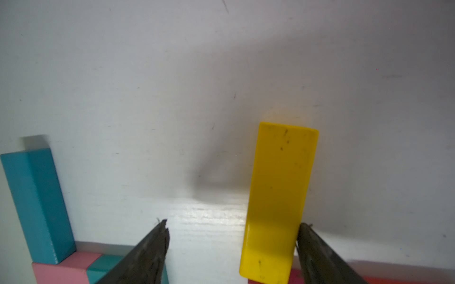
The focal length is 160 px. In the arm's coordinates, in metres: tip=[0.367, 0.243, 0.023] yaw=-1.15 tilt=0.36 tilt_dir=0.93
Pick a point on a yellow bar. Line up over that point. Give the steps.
Yellow bar: at (286, 144)
Going straight down, the gripper lands at: (238, 214)
Error right in the image ≈ 0.027 m
Error up in the image ≈ 0.050 m
Image right, in the arm's axes = (cos(yaw), sin(yaw)) = (cos(-1.15), sin(-1.15)) = (0.408, -0.913)
Image up, in the arm's axes = (-sin(yaw), cos(yaw)) = (0.913, 0.408)
Move = error right × image right + error up × image up = 0.027 × (0.408, -0.913) + 0.050 × (0.913, 0.408) = (0.057, -0.004) m
Goal = tip + move = (0.367, 0.243) + (0.057, -0.004) = (0.424, 0.239) m
Length of the move = √(0.057² + (-0.004)²) = 0.057 m
Already lined up (within 0.02 m)? 0.057 ≥ 0.02, so no
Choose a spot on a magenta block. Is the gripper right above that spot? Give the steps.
Magenta block: at (67, 272)
Going straight down, the gripper lands at: (238, 214)
Error right in the image ≈ -0.136 m
Error up in the image ≈ -0.053 m
Image right, in the arm's axes = (cos(yaw), sin(yaw)) = (cos(-1.15), sin(-1.15)) = (0.408, -0.913)
Image up, in the arm's axes = (-sin(yaw), cos(yaw)) = (0.913, 0.408)
Move = error right × image right + error up × image up = -0.136 × (0.408, -0.913) + (-0.053) × (0.913, 0.408) = (-0.104, 0.103) m
Goal = tip + move = (0.367, 0.243) + (-0.104, 0.103) = (0.263, 0.346) m
Length of the move = √((-0.104)² + 0.103²) = 0.146 m
Lined up (within 0.02 m)? 0.146 ≥ 0.02, so no
